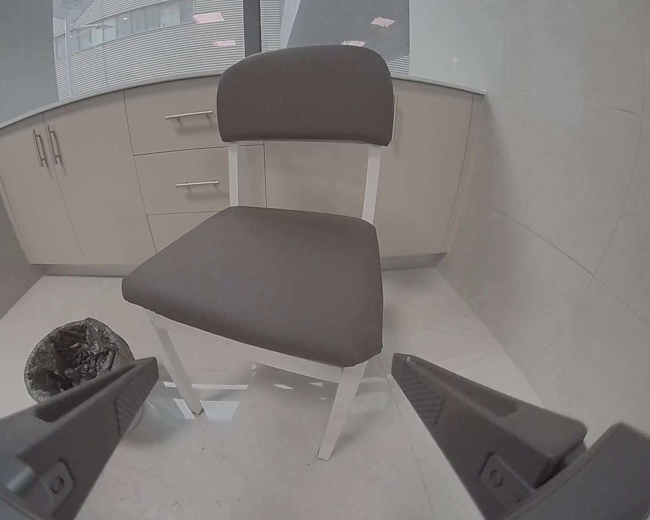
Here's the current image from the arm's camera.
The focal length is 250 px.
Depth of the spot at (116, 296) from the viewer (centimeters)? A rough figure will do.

81 cm

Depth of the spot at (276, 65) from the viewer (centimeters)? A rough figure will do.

42 cm

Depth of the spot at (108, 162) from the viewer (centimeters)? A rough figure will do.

60 cm

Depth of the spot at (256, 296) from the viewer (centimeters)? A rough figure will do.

29 cm

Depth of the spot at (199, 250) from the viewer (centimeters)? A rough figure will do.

37 cm

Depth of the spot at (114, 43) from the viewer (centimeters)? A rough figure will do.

67 cm

